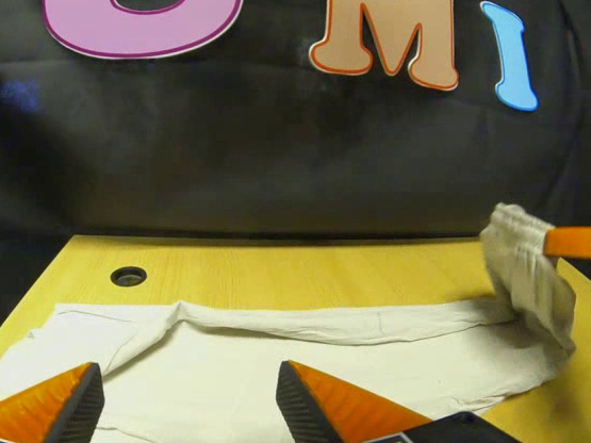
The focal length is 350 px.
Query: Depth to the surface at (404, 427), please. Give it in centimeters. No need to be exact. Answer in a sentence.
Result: Looking through the camera, the surface at (404, 427) is about 8 centimeters away.
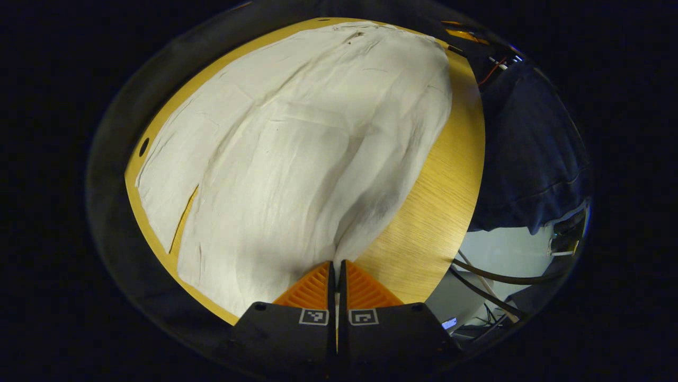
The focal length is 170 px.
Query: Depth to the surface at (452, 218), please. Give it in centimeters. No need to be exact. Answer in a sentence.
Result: Looking through the camera, the surface at (452, 218) is about 14 centimeters away.
